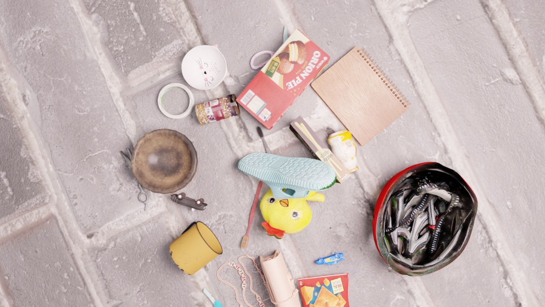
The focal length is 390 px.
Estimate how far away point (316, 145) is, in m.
0.956
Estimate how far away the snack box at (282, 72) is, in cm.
98.7
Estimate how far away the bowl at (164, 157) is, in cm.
99.1
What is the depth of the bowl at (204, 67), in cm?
101.2
